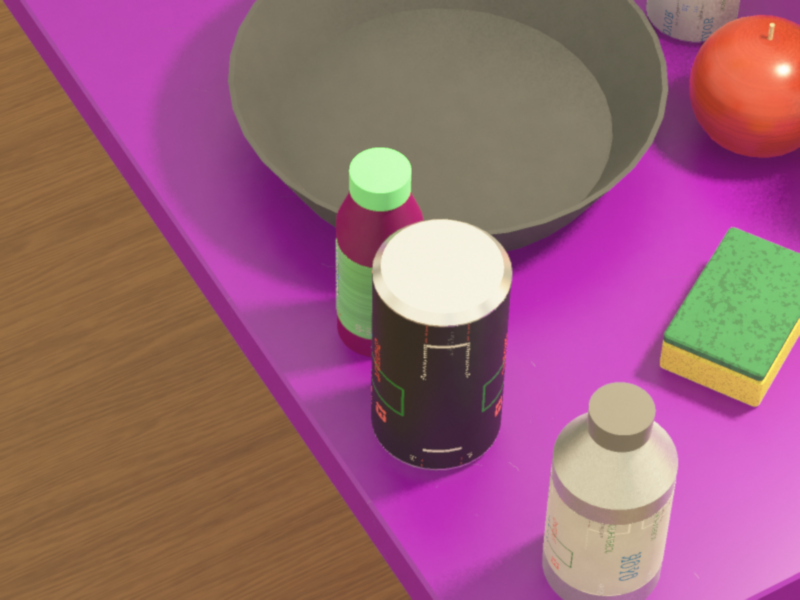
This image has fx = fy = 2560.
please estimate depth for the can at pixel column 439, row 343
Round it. Roughly 1.2m.
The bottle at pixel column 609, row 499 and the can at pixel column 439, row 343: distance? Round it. Roughly 0.1m.
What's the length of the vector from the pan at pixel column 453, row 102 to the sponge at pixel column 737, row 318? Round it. Roughly 0.2m.
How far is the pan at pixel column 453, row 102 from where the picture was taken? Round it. Roughly 1.4m.
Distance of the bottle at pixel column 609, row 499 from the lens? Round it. Roughly 1.2m.
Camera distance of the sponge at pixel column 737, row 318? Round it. Roughly 1.3m.
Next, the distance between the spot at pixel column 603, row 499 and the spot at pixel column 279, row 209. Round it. Roughly 0.3m.
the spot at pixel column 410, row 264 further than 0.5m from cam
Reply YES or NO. YES.
